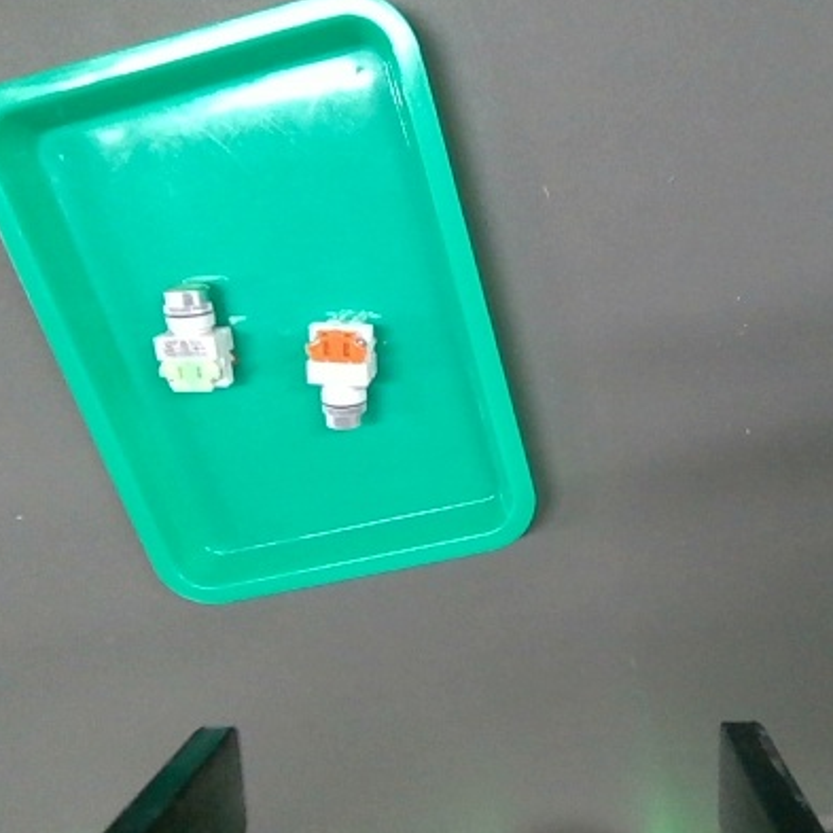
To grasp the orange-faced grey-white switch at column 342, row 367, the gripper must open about 4 centimeters.
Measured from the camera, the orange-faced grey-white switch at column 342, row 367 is 50 centimeters away.
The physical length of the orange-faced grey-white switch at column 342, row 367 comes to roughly 7 centimeters.
